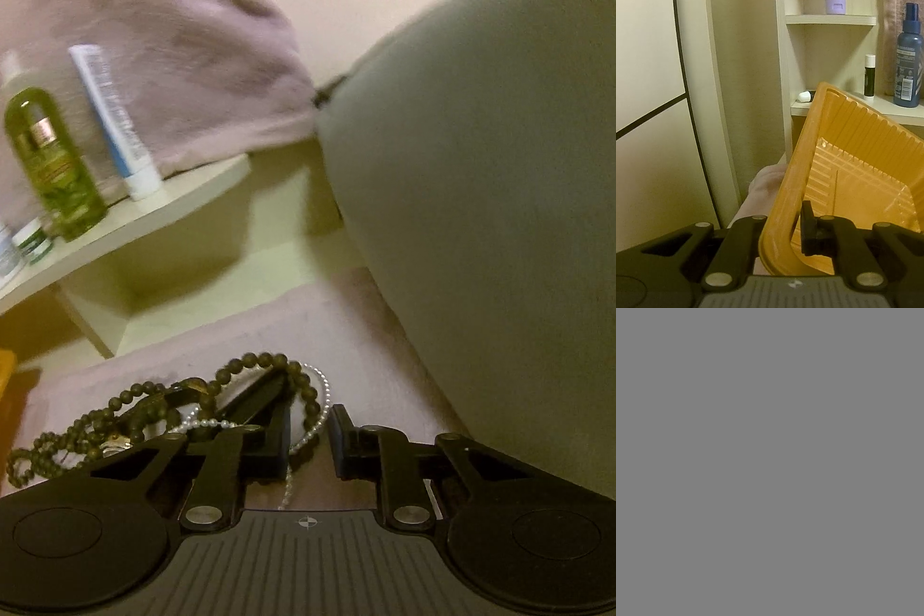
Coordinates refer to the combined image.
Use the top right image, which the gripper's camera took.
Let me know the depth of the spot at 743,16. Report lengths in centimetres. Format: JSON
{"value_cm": 45.8}
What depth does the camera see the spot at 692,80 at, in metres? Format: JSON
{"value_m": 0.496}
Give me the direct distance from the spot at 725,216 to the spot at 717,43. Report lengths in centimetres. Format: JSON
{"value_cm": 41.8}
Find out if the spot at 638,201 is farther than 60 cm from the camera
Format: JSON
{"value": false}
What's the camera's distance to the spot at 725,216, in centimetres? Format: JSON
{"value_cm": 64.8}
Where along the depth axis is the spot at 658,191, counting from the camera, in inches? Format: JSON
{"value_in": 18.3}
